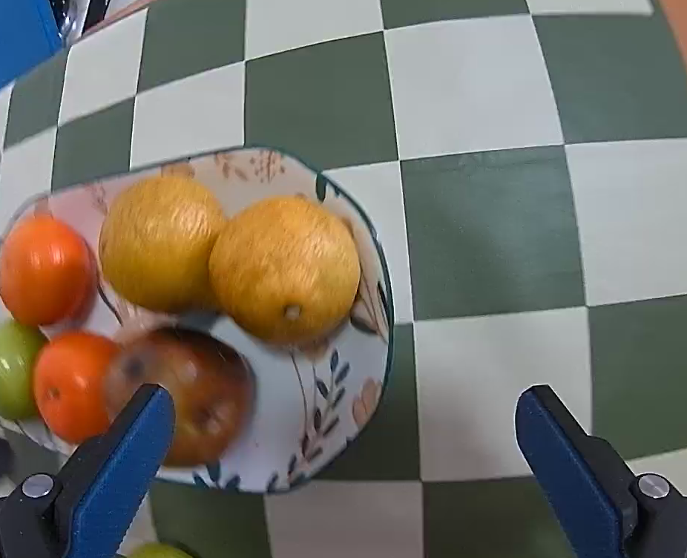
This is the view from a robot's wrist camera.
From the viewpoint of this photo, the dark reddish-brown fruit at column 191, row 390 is 16.2 centimetres away.
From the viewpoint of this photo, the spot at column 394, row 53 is 21.3 centimetres away.
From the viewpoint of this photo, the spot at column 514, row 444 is 18.7 centimetres away.
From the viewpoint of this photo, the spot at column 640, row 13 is 17.8 centimetres away.
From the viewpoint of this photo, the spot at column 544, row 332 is 18.8 centimetres away.
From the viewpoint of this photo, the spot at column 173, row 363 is 16.3 centimetres away.
